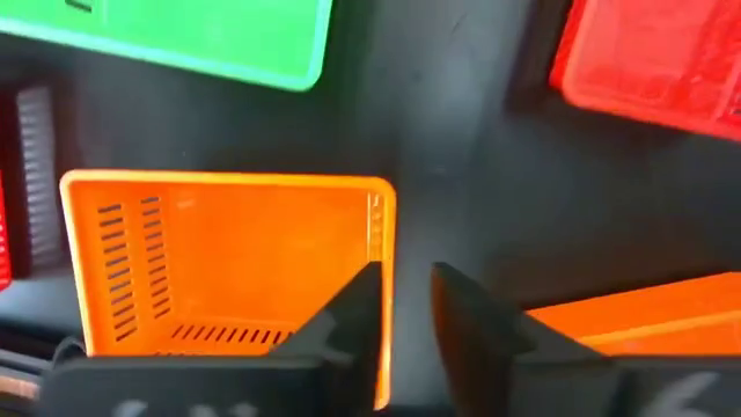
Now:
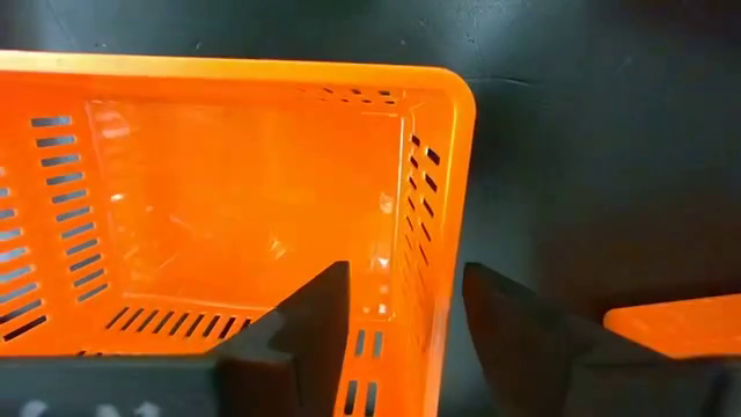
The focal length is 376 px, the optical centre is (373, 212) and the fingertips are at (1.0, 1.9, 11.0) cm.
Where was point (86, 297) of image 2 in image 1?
[159, 316]
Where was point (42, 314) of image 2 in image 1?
[135, 325]
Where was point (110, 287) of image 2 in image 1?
[172, 310]
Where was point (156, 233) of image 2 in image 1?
[206, 275]
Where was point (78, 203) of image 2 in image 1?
[159, 255]
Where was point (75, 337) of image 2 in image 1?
[153, 343]
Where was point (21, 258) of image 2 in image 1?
[128, 287]
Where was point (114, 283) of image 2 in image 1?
[175, 307]
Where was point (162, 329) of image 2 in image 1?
[211, 339]
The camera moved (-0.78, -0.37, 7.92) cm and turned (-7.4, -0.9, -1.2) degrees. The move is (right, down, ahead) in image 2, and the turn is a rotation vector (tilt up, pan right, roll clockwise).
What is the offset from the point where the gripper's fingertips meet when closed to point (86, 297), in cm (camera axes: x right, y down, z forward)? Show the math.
Match in image 1: (159, 316)
Lens distortion: small
With the camera's turn undone = (159, 316) rotated by (7.4, 0.9, 1.2) degrees = (171, 260)
Parallax in x = 171 - 86 = 85 px
Pixels from centre = 171 - 373 = -202 px
Depth = (focal length * move right - pixels from centre * move ahead) / parallax = (376 * (-0.78) - (-202) * 7.92) / 85 = (-293.28 - (-1599.84)) / 85 = 1306.56 / 85 = 15.4 cm
Right of the camera = (x - centre x) * depth / focal length = (86 - 373) * 15.4 / 376 = -11.8 cm
Down from the camera = (y - centre y) * depth / focal length = (297 - 212) * 15.4 / 376 = 3.5 cm
Offset = (right, down, depth) - fingertips = (-11.8, 3.5, 15.4) - (1.0, 1.9, 11.0) = (-12.8, 1.6, 4.4) cm
Between the fingers? no
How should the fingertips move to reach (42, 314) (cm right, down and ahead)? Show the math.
Match in image 1: (135, 325)
Lens distortion: small
With the camera's turn undone = (135, 325) rotated by (7.4, 0.9, 1.2) degrees = (148, 268)
Parallax in x = 148 - 42 = 106 px
Pixels from centre = 148 - 373 = -225 px
Depth = (focal length * move right - pixels from centre * move ahead) / parallax = (376 * (-0.78) - (-225) * 7.92) / 106 = (-293.28 - (-1782)) / 106 = 1488.72 / 106 = 14.0 cm
Right of the camera: about -12.5 cm
Down from the camera: about 3.9 cm
Offset = (right, down, depth) - fingertips = (-12.5, 3.9, 14.0) - (1.0, 1.9, 11.0) = (-13.5, 2.0, 3.0) cm
Between the fingers? no
